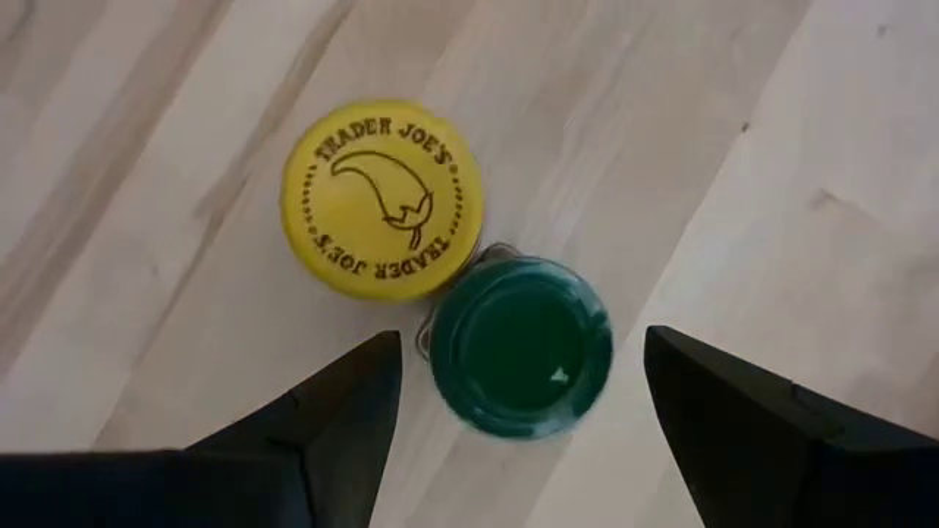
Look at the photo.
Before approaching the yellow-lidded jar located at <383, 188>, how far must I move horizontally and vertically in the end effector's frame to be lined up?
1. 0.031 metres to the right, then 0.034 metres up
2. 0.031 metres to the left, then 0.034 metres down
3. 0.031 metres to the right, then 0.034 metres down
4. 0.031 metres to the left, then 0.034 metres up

4

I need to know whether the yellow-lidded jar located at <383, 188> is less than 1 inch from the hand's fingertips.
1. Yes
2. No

2

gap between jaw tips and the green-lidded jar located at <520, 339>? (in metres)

0.003 metres

